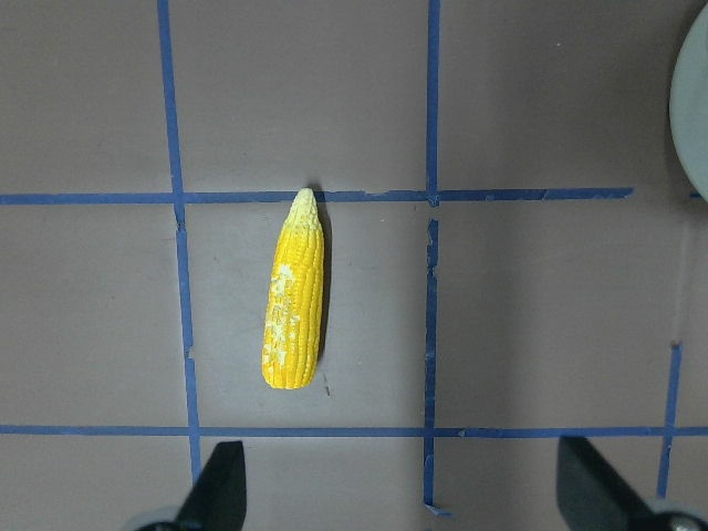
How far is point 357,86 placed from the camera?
45.7 cm

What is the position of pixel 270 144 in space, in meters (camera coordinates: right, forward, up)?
(-0.081, 0.468, 0.110)

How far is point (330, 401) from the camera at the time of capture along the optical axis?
514 mm

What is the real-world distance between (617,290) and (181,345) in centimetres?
42.5

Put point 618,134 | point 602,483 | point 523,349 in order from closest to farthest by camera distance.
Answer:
1. point 602,483
2. point 618,134
3. point 523,349

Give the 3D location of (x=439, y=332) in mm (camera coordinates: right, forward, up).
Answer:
(79, 498, -66)

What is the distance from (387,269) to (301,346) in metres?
0.109

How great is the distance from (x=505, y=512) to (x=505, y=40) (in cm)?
46.3

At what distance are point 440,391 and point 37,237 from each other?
419mm

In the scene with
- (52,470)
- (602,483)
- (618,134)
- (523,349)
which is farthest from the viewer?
(52,470)

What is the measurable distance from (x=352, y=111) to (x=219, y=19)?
0.140m

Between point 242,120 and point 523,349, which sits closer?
point 242,120

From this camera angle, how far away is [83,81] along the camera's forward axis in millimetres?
461

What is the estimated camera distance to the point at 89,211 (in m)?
0.483

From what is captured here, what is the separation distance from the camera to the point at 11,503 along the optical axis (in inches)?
21.43

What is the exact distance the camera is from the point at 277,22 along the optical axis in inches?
17.64

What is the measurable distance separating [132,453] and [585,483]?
1.694 feet

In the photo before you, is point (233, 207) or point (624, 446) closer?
point (233, 207)

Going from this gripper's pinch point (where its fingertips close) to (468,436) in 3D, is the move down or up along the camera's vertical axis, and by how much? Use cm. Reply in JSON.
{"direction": "down", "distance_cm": 11.5}

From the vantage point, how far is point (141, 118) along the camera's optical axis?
46.6cm

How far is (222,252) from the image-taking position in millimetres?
488

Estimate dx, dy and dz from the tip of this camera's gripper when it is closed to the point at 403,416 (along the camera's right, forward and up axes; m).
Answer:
(0.033, 0.354, -0.094)

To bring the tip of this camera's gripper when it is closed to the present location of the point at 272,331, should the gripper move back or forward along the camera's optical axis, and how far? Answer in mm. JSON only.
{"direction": "forward", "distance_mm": 308}

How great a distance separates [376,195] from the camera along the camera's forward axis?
47.5cm

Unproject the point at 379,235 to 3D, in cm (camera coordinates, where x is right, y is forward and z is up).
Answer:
(2.0, 48.2, 2.8)

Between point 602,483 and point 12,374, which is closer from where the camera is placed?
point 602,483

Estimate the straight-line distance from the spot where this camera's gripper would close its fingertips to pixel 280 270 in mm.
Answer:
313
